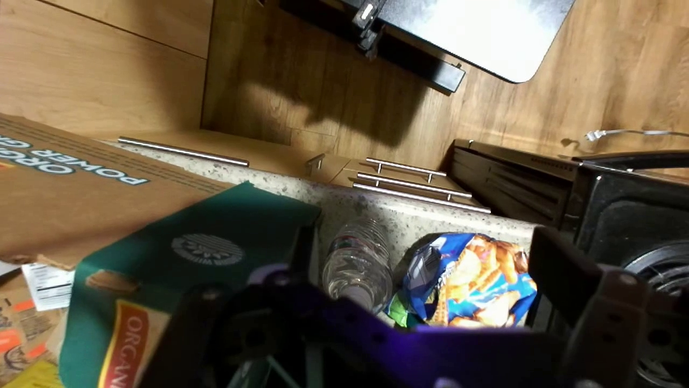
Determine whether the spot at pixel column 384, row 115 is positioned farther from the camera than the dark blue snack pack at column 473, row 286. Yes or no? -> Yes
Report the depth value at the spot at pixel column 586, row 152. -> 129.5 cm
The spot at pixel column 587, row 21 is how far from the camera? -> 123.7 cm
